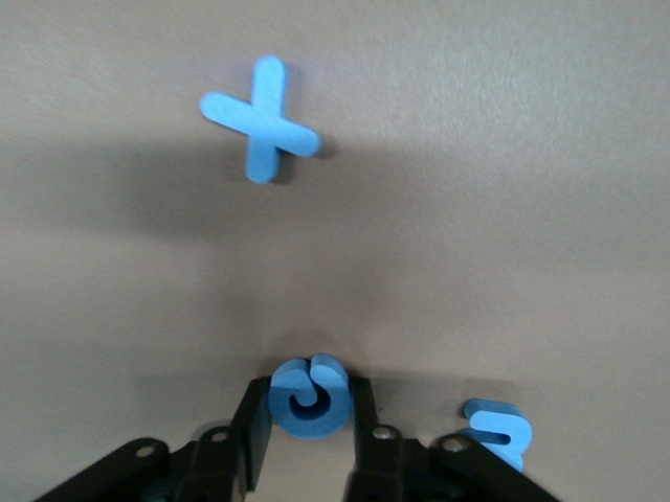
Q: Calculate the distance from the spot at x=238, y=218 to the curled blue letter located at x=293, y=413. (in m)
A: It's about 0.073 m.
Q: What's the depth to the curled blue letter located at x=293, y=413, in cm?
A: I'd say 14.6 cm.
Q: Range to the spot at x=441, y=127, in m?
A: 0.127 m from the camera.
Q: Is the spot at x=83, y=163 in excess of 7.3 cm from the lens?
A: yep
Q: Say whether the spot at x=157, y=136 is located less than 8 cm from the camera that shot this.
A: nope
